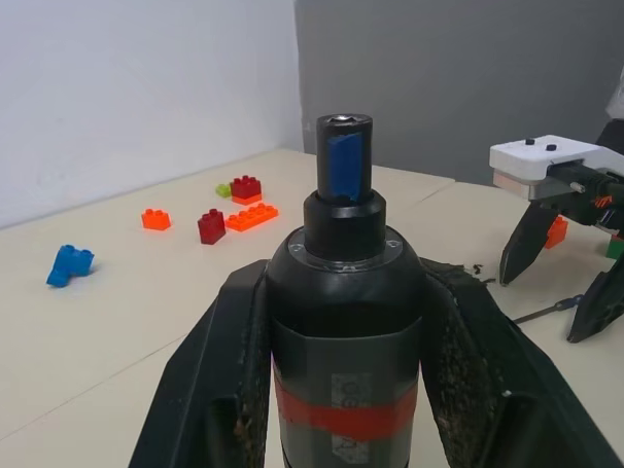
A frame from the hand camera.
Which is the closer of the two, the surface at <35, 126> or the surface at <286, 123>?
The surface at <35, 126>.

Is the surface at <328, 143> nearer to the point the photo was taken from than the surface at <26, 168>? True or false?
True.

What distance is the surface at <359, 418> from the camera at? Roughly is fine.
8 cm.

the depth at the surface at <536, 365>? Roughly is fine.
6 cm.

